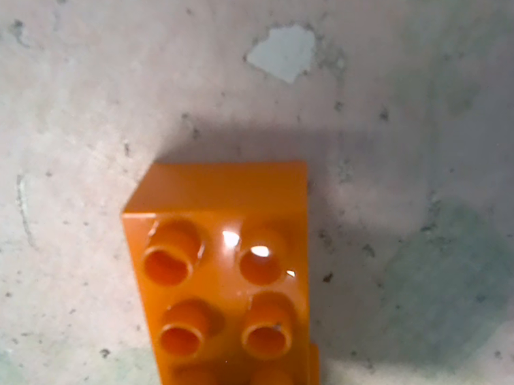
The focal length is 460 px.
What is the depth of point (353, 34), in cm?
8.3
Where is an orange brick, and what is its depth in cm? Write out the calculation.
Location: (214, 221)
Edges: (139, 285), (307, 274)
Span in the image = √((307 − 139)² + (285 − 274)²) = 168 px
Real span ≈ 3.0 cm
Distance = focal length × real span / span in the image = 460 × 3.0 / 168 = 8.2 cm
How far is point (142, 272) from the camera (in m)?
0.078
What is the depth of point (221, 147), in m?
0.094
